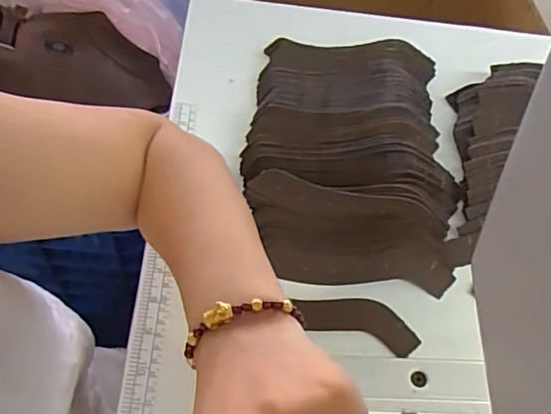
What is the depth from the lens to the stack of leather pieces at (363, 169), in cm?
51.4
